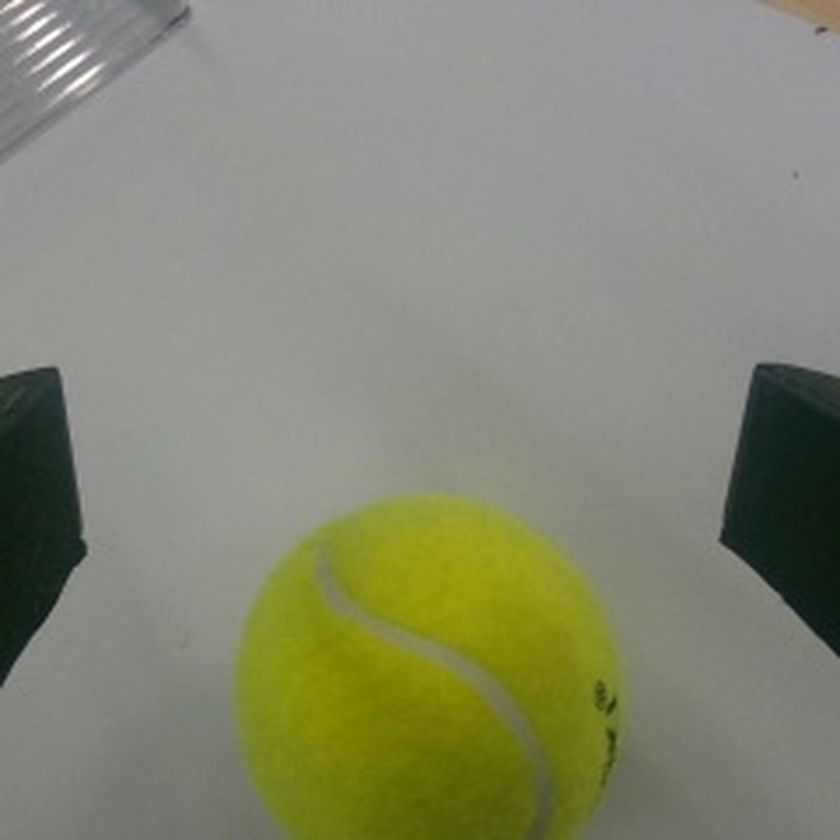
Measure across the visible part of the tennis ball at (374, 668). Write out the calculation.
Real size ≈ 5.9 cm
Endpoints: (239, 668), (617, 668)
Size in the image = 617 − 239 = 378 px
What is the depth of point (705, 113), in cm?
22.1
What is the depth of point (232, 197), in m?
0.240
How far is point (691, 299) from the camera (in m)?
0.196
